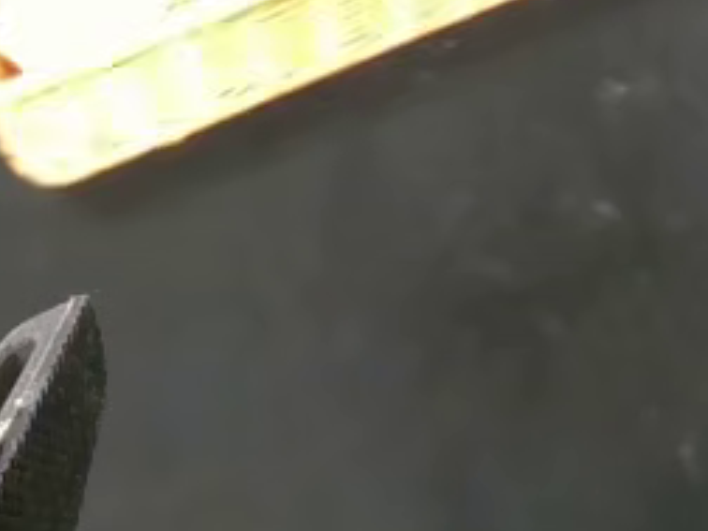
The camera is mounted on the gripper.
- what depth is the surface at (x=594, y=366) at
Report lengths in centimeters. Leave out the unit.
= 35.4
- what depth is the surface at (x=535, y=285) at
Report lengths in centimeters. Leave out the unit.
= 37.2
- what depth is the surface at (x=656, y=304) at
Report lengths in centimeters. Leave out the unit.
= 35.9
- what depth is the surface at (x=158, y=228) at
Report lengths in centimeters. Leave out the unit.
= 41.3
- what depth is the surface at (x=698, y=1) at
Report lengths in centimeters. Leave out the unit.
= 41.1
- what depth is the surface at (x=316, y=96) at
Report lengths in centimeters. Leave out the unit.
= 42.7
